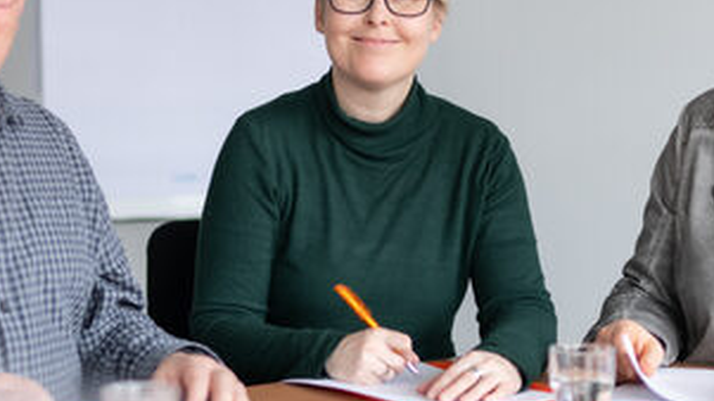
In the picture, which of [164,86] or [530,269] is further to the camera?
[164,86]

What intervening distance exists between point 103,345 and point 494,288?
2.20 feet

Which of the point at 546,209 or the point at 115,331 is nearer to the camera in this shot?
the point at 115,331

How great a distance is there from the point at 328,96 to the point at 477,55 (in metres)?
1.75

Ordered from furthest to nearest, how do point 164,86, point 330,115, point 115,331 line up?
point 164,86, point 330,115, point 115,331

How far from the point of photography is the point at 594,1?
13.9 feet

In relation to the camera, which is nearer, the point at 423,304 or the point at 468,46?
the point at 423,304

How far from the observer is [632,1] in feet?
13.8

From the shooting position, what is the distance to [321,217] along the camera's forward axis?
2506 millimetres

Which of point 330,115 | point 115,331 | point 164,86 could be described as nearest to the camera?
point 115,331

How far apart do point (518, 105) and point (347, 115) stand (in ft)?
5.88

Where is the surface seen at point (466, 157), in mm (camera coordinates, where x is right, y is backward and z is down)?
(184, -2561, -72)

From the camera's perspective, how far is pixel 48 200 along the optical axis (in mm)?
2081

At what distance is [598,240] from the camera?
4282 millimetres

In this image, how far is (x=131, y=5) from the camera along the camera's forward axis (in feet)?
12.2

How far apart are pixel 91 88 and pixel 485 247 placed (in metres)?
1.53

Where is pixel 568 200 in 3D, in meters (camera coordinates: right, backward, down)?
(0.59, -4.28, 0.00)

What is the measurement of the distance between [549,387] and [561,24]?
2.34m

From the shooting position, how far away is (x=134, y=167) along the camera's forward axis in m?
3.75

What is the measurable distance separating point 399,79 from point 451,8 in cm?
175

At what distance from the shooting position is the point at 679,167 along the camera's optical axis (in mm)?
2422

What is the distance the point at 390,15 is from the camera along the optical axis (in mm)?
2498

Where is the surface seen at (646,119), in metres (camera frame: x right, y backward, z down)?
(0.80, -4.22, -0.22)
